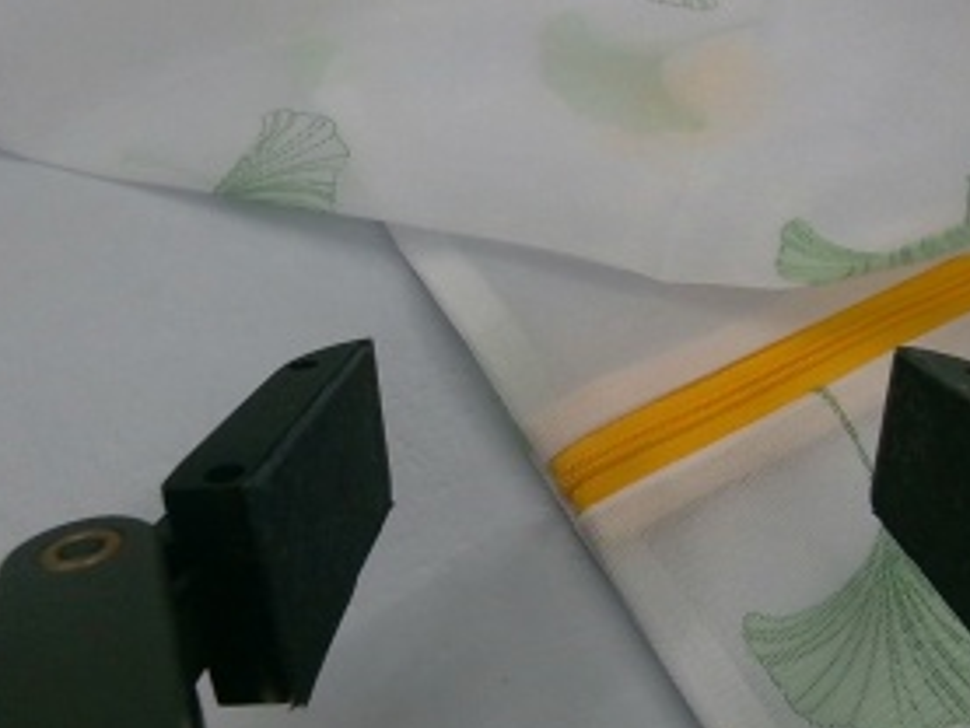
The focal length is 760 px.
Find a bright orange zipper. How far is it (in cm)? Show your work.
Position in the image: (817, 351)
Edges: (813, 327), (840, 380)
Apparent size = √((840 - 813)² + (380 - 327)²) = 59 px
True size ≈ 1.3 cm
Depth = focal length × true size / apparent size = 760 × 1.3 / 59 = 16.7 cm
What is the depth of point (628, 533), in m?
0.135
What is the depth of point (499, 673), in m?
0.125
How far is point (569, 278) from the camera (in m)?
0.162
